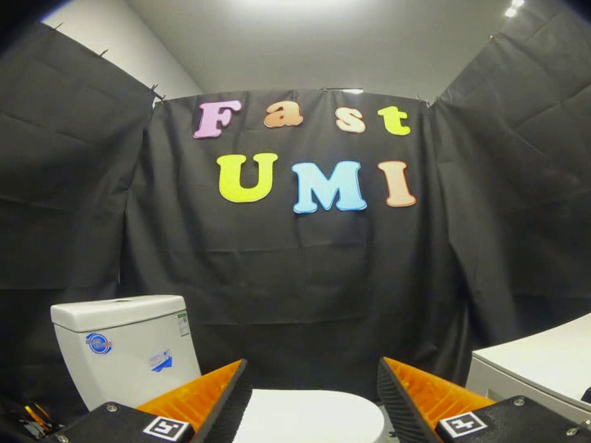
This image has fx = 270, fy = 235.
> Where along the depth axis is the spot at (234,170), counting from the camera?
Measured from the camera, the spot at (234,170) is 1.42 m away.
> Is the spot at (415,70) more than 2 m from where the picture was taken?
Yes
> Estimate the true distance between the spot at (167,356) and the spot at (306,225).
The actual distance between the spot at (167,356) and the spot at (306,225) is close to 0.93 m.
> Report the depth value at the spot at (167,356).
The image puts the spot at (167,356) at a depth of 0.47 m.
